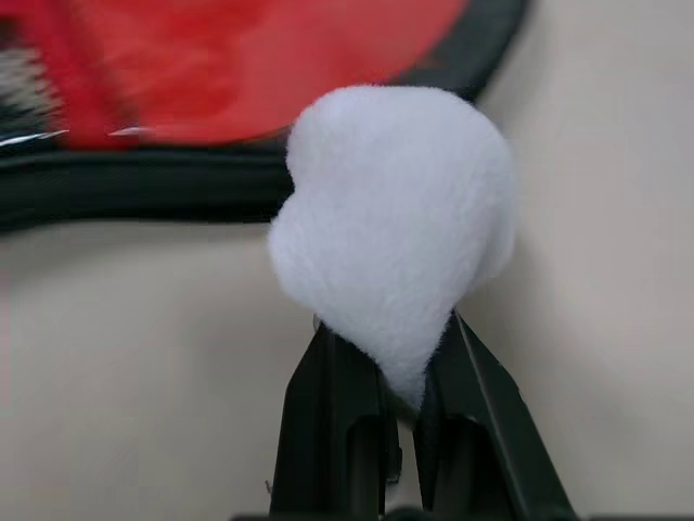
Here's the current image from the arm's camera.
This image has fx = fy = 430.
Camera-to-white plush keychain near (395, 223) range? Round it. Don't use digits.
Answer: six centimetres
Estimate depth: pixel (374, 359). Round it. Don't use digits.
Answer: seven centimetres
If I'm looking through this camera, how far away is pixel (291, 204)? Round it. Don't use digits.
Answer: seven centimetres
